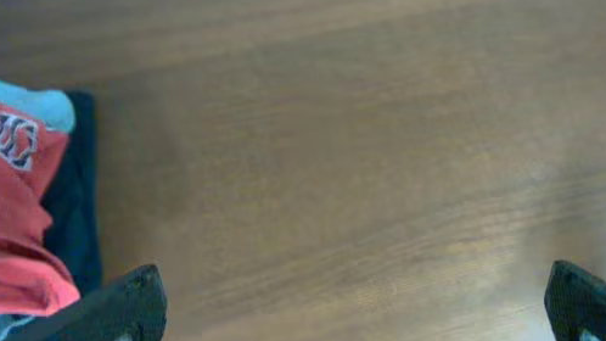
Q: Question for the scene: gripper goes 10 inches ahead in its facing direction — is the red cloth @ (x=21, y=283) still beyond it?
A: nope
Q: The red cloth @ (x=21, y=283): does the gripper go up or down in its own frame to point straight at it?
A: Move down.
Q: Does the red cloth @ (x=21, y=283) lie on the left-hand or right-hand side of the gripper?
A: Left, judging by the image.
